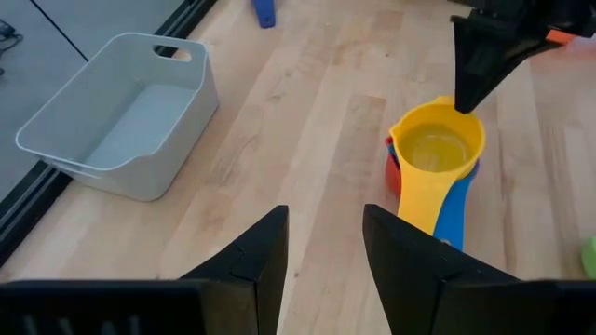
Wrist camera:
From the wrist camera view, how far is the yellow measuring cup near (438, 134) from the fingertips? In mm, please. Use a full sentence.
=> Right now, the yellow measuring cup is 252 mm from the gripper tips.
